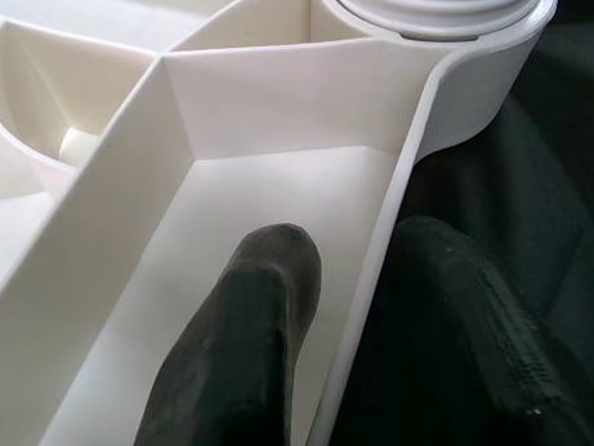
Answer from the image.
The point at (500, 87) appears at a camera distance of 4.6 inches.
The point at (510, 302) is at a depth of 2.6 inches.
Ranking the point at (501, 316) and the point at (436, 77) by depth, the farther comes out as the point at (436, 77).
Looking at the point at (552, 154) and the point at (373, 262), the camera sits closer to the point at (373, 262).
